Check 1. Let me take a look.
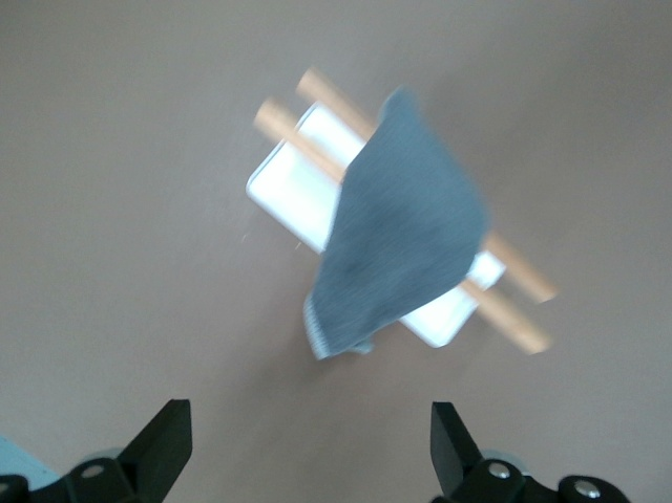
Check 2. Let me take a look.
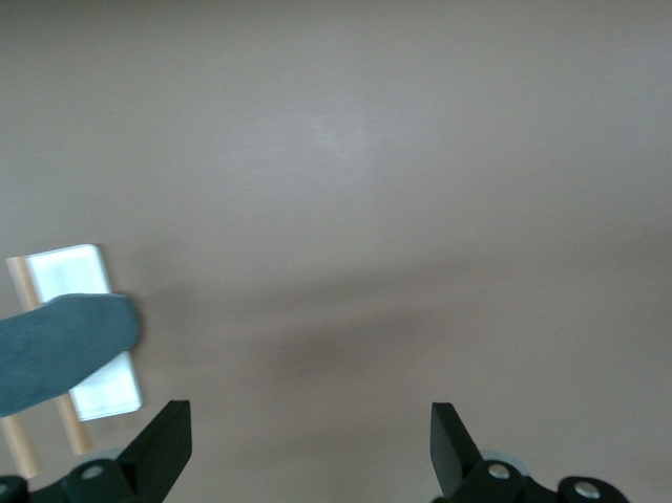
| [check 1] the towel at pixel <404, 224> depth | 23 cm |
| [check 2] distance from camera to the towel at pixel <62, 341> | 43 cm |
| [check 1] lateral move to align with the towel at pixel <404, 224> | Right: 5 cm |
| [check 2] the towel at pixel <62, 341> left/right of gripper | Left |
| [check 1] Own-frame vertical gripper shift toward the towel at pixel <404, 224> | Up |
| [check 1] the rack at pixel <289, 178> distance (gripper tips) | 25 cm |
